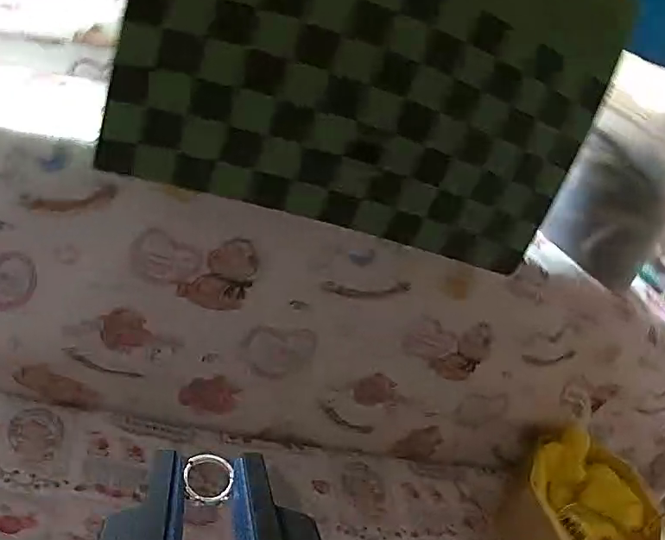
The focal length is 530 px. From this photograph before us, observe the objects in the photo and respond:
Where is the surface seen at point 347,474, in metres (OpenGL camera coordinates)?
(0.011, -0.110, -0.275)

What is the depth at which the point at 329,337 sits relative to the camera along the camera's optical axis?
0.808ft

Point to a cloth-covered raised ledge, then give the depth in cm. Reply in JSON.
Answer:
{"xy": [118, 290], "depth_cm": 20.7}

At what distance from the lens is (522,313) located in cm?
26.3

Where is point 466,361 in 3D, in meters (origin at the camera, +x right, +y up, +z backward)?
(0.072, -0.046, -0.272)

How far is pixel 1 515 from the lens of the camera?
0.549 feet

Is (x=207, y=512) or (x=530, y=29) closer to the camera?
(x=530, y=29)

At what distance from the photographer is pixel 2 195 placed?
6.84 inches

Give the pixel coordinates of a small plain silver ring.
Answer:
(206, 477)

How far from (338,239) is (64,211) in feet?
0.360

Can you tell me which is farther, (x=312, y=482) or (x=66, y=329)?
(x=312, y=482)

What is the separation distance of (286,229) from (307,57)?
0.076 meters

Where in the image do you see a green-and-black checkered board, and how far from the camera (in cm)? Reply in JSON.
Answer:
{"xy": [360, 100], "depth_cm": 16.6}

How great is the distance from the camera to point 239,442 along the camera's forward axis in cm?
26.4

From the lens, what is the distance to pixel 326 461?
0.277 m

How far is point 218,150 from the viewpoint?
16.6cm

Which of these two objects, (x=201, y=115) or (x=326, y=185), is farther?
(x=326, y=185)

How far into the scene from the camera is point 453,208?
19.6 centimetres

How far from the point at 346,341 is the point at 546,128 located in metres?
0.132

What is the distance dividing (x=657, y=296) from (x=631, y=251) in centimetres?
8.0
